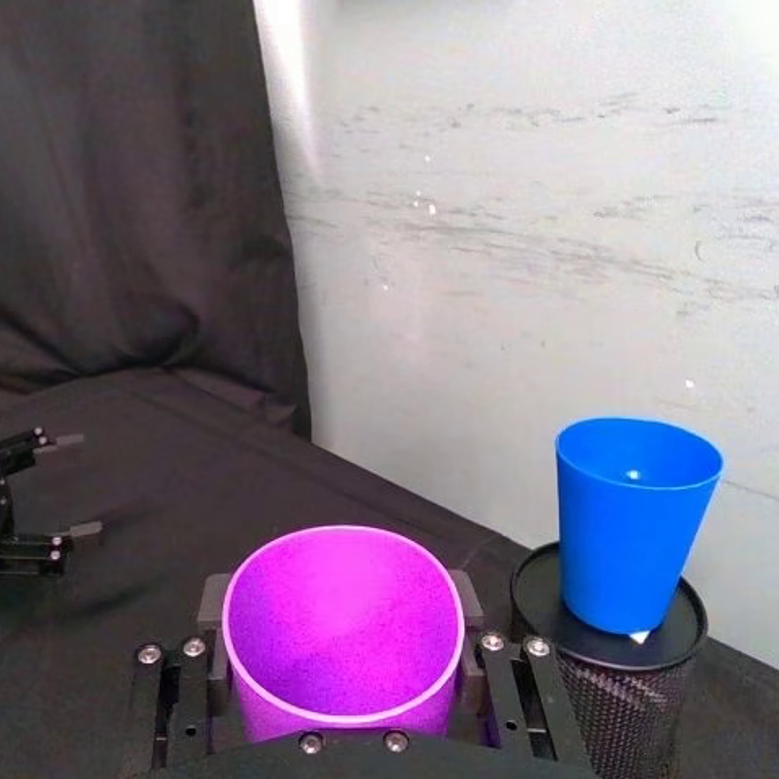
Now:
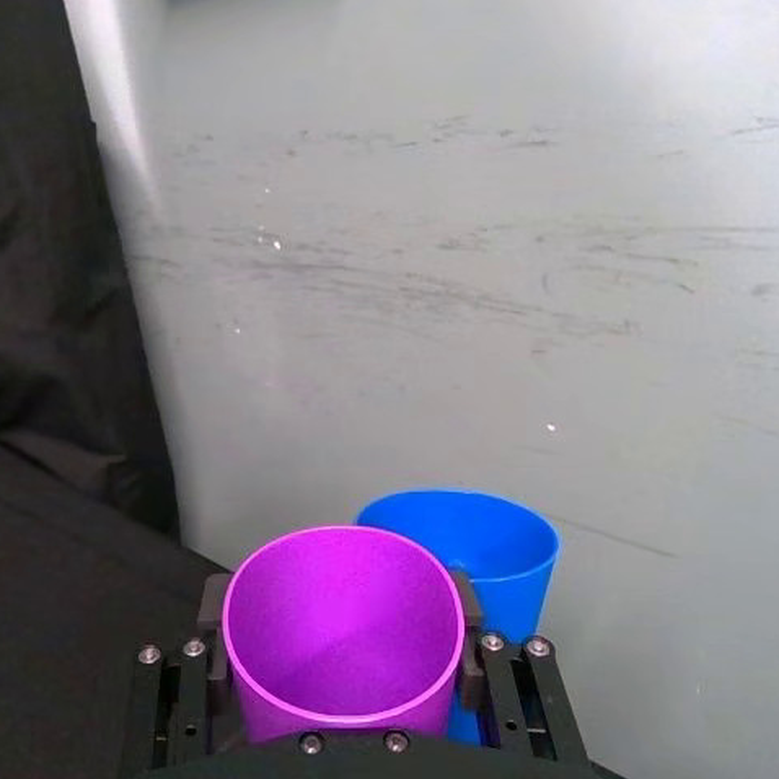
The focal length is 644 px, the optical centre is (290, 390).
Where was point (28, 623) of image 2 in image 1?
[237, 511]
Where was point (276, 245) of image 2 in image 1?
[431, 209]
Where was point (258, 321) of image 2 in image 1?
[406, 279]
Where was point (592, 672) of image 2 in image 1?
[709, 612]
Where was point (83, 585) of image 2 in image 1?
[276, 487]
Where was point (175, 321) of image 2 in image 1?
[323, 277]
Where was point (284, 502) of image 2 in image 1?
[415, 446]
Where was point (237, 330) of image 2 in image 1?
[384, 286]
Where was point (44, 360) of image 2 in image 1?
[219, 306]
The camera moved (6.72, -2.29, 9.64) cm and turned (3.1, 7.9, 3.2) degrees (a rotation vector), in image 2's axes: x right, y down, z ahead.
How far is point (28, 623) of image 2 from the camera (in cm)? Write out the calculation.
Match in image 1: (237, 511)
Lens distortion: small
Corrected for the turn = (237, 511) rotated by (-3.1, -7.9, -3.2) degrees = (153, 556)
Parallax in x = 153 − 28 = 125 px
Pixels from centre = 153 − 290 = -137 px
Depth = (focal length × move right − pixels from centre × move ahead) / parallax = (644 × 6.72 − (-137) × 9.64) / 125 = (4327.68 − (-1320.68)) / 125 = 5648.36 / 125 = 45.2 cm
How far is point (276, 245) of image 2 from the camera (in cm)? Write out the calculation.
Match in image 1: (431, 209)
Lens distortion: small
Corrected for the turn = (431, 209) rotated by (-3.1, -7.9, -3.2) degrees = (330, 244)
Parallax in x = 330 − 276 = 54 px
Pixels from centre = 330 − 290 = 40 px
Depth = (focal length × move right − pixels from centre × move ahead) / parallax = (644 × 6.72 − 40 × 9.64) / 54 = (4327.68 − 385.6) / 54 = 3942.08 / 54 = 73.0 cm
